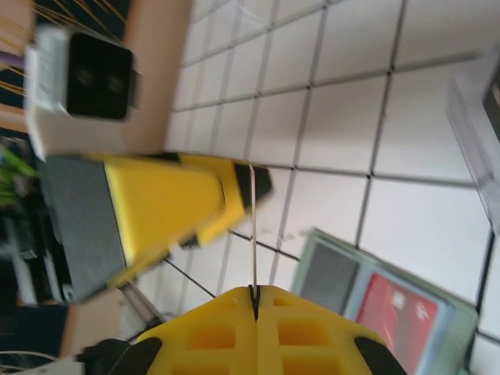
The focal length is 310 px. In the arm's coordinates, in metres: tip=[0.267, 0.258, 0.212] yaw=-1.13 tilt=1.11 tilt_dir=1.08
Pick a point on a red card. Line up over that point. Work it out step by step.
Red card: at (400, 314)
Spot straight below the gripper: (479, 296)
Offset right in the image ≈ -0.054 m
Offset up in the image ≈ -0.012 m
Image right, in the arm's axes = (cos(yaw), sin(yaw)) = (cos(-1.13), sin(-1.13)) = (0.427, -0.904)
Image up, in the arm's axes = (-sin(yaw), cos(yaw)) = (0.904, 0.427)
Move = offset right × image right + offset up × image up = -0.054 × (0.427, -0.904) + (-0.012) × (0.904, 0.427) = (-0.034, 0.044) m
New position = tip + move = (0.267, 0.258) + (-0.034, 0.044) = (0.233, 0.302) m
Length of the move = √((-0.034)² + 0.044²) = 0.056 m
Already lined up (within 0.02 m)? 0.056 ≥ 0.02, so no
